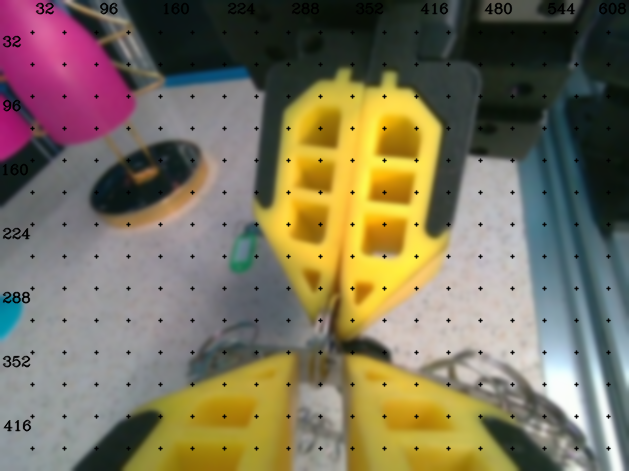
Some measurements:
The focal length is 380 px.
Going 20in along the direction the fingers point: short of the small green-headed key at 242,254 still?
No
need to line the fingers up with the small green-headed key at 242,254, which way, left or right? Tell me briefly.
Horizontally, the small green-headed key at 242,254 is offset from the gripper to the left.
